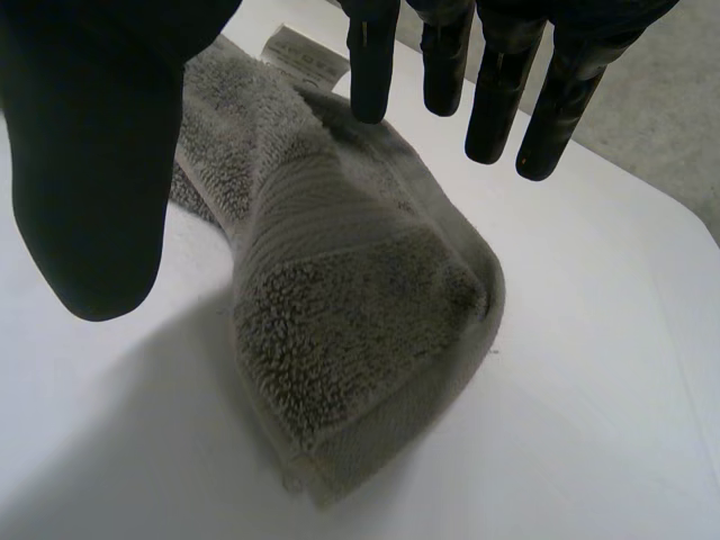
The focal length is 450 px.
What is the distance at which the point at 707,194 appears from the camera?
596 mm

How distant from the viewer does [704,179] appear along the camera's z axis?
23.20 inches

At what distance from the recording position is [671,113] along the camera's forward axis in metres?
0.57

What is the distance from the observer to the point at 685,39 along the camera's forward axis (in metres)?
0.53

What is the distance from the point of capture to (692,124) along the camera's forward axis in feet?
1.86

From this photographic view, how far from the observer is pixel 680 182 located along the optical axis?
0.60 metres

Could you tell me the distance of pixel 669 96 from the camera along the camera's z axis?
561mm

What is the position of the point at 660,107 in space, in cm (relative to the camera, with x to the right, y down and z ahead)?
(39.7, -20.7, 57.1)

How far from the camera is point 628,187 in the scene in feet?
1.89

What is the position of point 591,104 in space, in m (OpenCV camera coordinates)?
(0.320, -0.221, 0.599)

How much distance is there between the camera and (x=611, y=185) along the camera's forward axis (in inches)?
22.36

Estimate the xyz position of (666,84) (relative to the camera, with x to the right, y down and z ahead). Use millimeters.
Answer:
(394, -230, 557)
